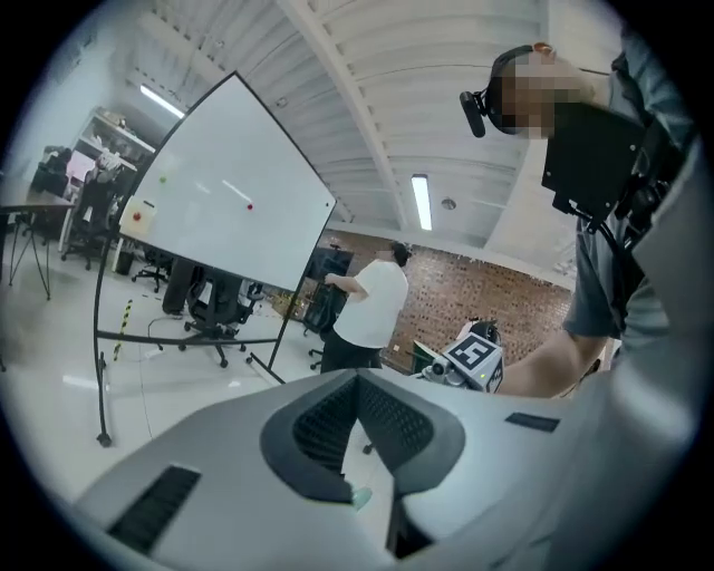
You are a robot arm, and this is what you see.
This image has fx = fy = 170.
Query: Quick one: depth of the surface at (426, 222)? Roughly is fine.
Result: 2.9 m
Query: How much further from the lens than the surface at (206, 318) is the surface at (327, 249)? Roughly is fine.
Result: 2.7 m
Query: The surface at (216, 378) — depth? Roughly is fine.
Result: 1.1 m
Query: For this image, determine the depth of the surface at (430, 302). Roughly is fine.
Result: 3.4 m
Query: Estimate how far from the lens the surface at (449, 213) is. Roughly is fine.
Result: 3.1 m
Query: Tell me how far into the scene the surface at (505, 195) sits, measured from the camera. Roughly is fine.
Result: 2.0 m
